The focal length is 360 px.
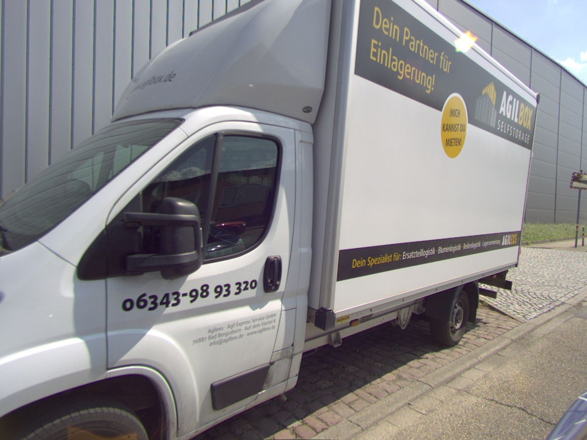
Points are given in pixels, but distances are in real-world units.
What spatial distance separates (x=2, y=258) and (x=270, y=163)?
1.24 metres

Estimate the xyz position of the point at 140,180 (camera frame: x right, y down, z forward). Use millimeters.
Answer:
(-720, -180, 1722)

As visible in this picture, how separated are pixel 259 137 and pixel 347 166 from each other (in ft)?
2.04

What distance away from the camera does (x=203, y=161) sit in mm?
1924

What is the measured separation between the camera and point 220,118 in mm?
1953

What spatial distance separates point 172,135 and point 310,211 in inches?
44.4

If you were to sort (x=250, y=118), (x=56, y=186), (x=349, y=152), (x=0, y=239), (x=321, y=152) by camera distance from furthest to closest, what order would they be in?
(x=56, y=186)
(x=321, y=152)
(x=349, y=152)
(x=250, y=118)
(x=0, y=239)

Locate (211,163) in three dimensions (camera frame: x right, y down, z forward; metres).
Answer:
(-0.44, -0.29, 1.95)

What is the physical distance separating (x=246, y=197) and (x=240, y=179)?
0.10m

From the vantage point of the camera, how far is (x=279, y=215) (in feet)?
7.27

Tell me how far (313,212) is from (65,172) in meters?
2.11

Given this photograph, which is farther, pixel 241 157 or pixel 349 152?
pixel 349 152

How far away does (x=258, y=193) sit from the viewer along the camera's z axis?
2.15 metres

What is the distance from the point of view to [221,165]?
1.96 meters

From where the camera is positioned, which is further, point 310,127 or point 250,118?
point 310,127

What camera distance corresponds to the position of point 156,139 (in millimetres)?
1803

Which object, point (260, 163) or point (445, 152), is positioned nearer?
point (260, 163)

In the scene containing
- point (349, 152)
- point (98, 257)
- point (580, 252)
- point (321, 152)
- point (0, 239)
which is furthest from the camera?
point (580, 252)

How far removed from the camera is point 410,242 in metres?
3.03

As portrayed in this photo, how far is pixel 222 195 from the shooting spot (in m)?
1.91

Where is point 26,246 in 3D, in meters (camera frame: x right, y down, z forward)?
(-1.08, 0.10, 1.49)

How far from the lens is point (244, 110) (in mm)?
2102

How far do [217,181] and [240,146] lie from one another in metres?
0.23
